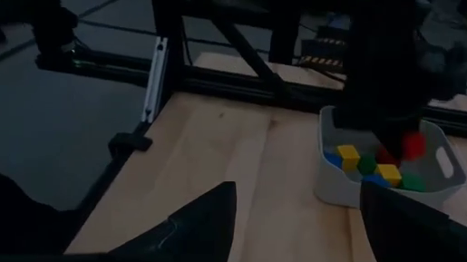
Could the gripper sweep through the whole left half of the photo and hit the yellow block located at [347, 151]?
no
Would telling the robot to swing its gripper leftward in the camera frame send it away from it or toward it, with respect to the small red block located at [413, 140]?
away from it
If I slice the image with a vertical cut through the gripper, which piece, left or right, would contain the yellow block located at [347, 151]?
right
To drag the small red block located at [413, 140] away from the centre of the photo, which way should it be pulled, right or left?
right
